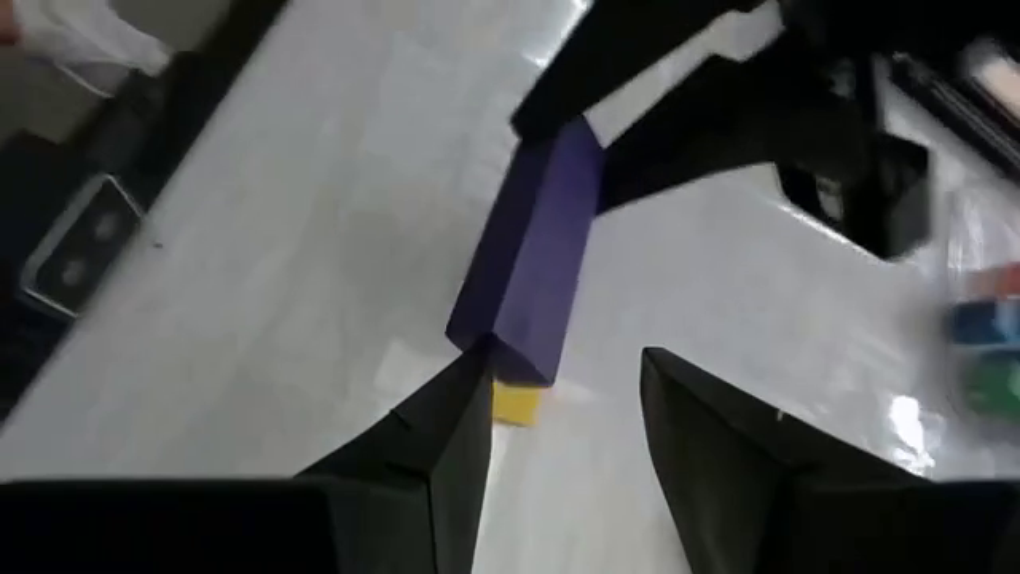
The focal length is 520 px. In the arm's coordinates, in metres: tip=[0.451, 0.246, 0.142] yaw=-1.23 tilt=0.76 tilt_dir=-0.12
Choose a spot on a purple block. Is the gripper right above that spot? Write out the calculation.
Purple block: at (534, 262)
Where the gripper would land: (538, 383)
Offset right in the image: about -0.003 m
Offset up in the image: about 0.027 m
Image right, in the arm's axes = (cos(yaw), sin(yaw)) = (cos(-1.23), sin(-1.23)) = (0.334, -0.942)
Image up, in the arm's axes = (-sin(yaw), cos(yaw)) = (0.942, 0.334)
Move = offset right * image right + offset up * image up = -0.003 * (0.334, -0.942) + 0.027 * (0.942, 0.334) = (0.024, 0.012) m
Target = tip + move = (0.451, 0.246) + (0.024, 0.012) = (0.475, 0.258) m
Length of the move = sqrt(0.024^2 + 0.012^2) = 0.027 m
Lined up (within 0.02 m)? 0.027 >= 0.02, so no
